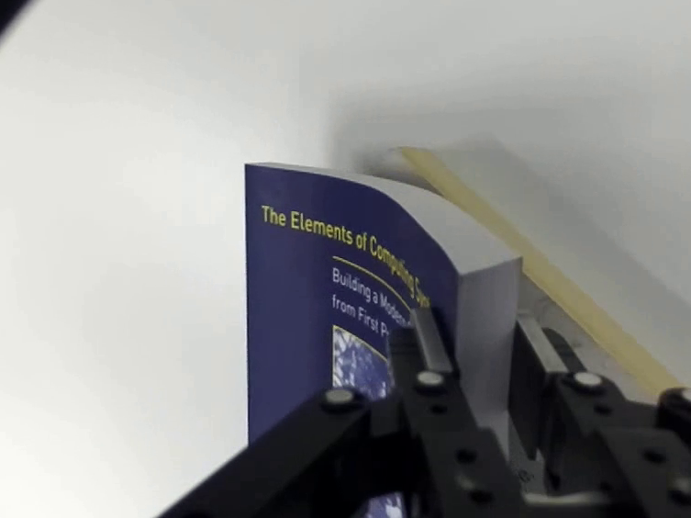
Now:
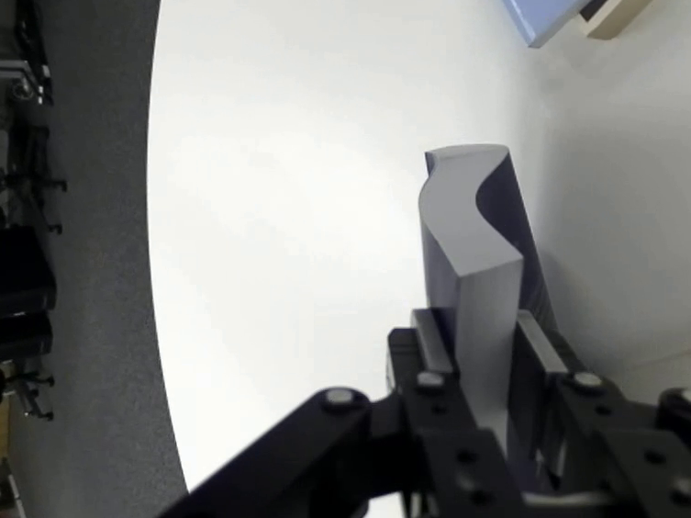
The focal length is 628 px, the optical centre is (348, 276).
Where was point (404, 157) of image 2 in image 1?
[156, 45]
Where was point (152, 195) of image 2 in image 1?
out of view
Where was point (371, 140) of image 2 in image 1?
[131, 32]
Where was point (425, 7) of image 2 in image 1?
out of view
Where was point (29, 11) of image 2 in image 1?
out of view
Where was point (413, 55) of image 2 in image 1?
out of view
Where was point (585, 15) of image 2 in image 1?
out of view
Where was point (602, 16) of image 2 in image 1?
out of view
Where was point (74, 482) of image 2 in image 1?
out of view
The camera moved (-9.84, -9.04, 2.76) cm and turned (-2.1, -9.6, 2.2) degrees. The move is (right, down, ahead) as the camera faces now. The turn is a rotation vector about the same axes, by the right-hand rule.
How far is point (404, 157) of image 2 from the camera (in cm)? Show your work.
Same point in image 1: (156, 45)
Lens distortion: small
With the camera's turn undone = (156, 45) rotated by (2.1, 9.6, -2.2) degrees = (256, 33)
Parallax in x = 256 - 404 = -148 px
Pixels from centre = 256 - 348 = -92 px
Depth = (focal length · move right - pixels from centre · move ahead) / parallax = (628 · (-9.84) - (-92) · 2.76) / (-148) = (-6179.52 - (-253.92)) / (-148) = -5925.6 / (-148) = 40.0 cm
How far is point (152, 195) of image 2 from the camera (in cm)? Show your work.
Same point in image 1: out of view, so can't triangulate
Estimated depth ≈ 71.1 cm
